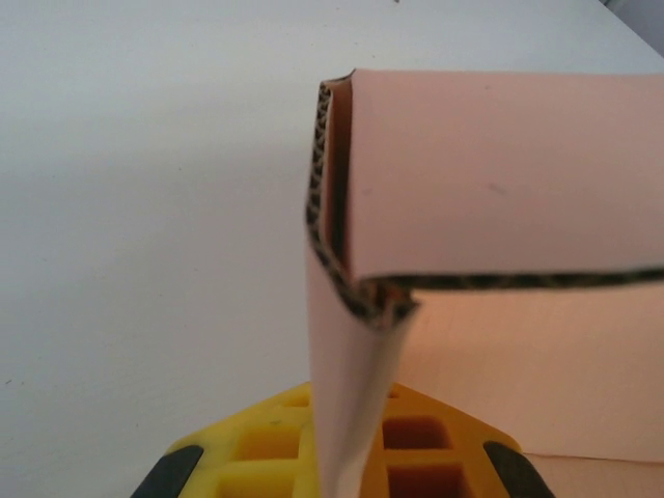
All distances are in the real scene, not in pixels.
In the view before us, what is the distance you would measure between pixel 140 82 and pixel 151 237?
0.116m

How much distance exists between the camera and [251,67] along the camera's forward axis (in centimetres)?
29.3

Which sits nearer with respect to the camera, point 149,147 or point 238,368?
point 238,368

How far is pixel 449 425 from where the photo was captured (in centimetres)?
6.8

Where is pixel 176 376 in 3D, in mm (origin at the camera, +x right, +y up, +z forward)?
(-66, -55, 176)

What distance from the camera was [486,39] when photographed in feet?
1.342

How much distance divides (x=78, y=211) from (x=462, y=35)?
37.8 cm

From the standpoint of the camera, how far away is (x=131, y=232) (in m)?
0.204

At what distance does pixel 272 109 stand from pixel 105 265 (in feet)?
0.489

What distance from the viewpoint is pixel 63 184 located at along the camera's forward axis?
8.17 inches

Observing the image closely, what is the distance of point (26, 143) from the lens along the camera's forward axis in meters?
0.213

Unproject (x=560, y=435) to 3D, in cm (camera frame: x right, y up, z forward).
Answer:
(5.8, -4.7, 10.1)

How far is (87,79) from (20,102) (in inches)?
1.54

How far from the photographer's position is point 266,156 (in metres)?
0.253

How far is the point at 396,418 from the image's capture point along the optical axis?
71 mm

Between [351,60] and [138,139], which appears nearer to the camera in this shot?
[138,139]

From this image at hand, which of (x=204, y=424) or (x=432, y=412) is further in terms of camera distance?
(x=204, y=424)
